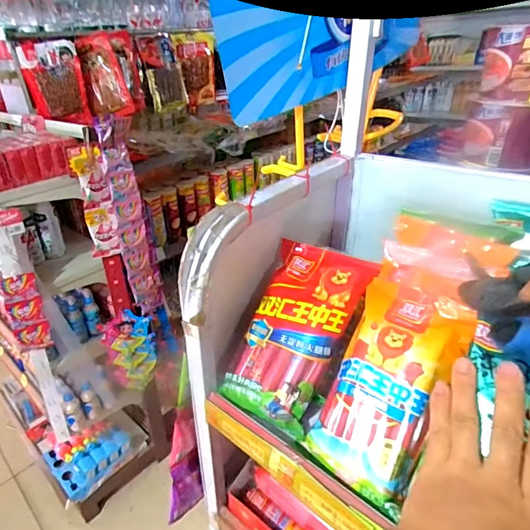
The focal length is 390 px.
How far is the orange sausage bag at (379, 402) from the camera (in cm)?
34.9
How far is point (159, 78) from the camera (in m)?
1.346
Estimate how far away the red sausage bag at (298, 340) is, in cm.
41.9
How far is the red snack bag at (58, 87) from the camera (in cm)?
115.6
